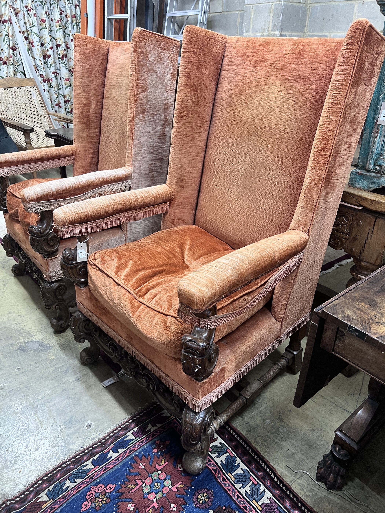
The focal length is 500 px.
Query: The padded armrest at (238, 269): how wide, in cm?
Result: 9 centimeters.
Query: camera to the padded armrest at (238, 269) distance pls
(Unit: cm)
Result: 125 centimeters.
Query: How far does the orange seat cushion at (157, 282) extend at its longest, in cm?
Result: 57 centimeters.
